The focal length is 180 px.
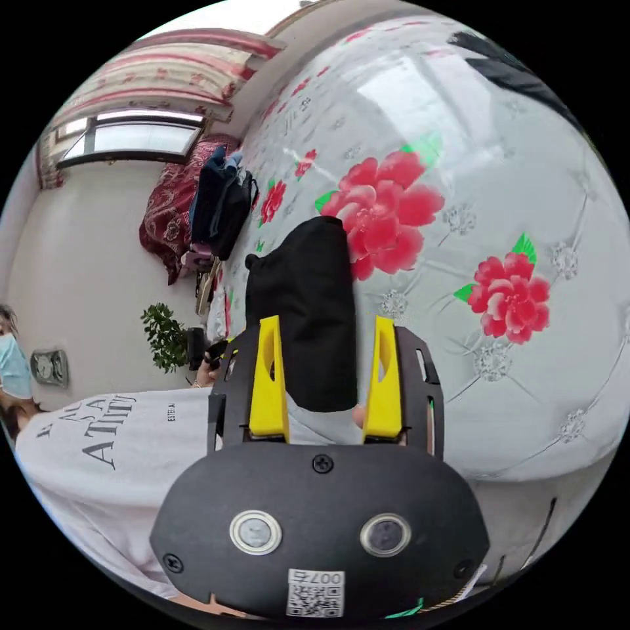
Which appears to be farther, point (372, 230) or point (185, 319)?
point (185, 319)

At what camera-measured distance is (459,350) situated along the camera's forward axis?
136 mm

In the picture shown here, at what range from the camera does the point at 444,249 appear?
0.483 feet

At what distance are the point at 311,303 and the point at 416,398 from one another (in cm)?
16.9

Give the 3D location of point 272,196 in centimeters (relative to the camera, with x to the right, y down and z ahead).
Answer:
(-12.6, -36.2, 46.2)

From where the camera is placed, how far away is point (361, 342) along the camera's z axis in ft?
0.74

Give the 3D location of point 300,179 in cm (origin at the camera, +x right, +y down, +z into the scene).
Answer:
(-3.6, -32.6, 35.4)

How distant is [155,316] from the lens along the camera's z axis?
800mm

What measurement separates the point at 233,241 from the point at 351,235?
0.66m

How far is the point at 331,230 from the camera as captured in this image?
0.741ft

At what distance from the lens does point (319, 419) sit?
0.28 m

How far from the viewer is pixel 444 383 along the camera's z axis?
0.476 feet

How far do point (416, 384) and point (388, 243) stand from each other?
0.18 m

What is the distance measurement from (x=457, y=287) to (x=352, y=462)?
0.561ft

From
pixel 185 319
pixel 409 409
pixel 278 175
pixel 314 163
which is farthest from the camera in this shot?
pixel 185 319

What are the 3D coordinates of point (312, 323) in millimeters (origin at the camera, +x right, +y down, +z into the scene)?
(-3, 4, 218)

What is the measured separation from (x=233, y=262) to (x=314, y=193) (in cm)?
53.1

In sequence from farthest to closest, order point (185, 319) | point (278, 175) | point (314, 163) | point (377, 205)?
1. point (185, 319)
2. point (278, 175)
3. point (314, 163)
4. point (377, 205)

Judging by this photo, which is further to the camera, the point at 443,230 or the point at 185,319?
the point at 185,319

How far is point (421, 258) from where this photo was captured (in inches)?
6.58

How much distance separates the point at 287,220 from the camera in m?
0.38

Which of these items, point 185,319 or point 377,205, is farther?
point 185,319

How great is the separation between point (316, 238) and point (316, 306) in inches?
3.54
